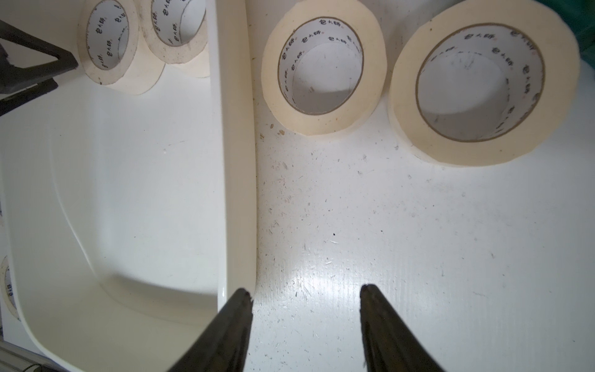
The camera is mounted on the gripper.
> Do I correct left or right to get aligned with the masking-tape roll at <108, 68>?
left
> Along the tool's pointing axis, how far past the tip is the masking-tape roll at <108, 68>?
about 253 mm
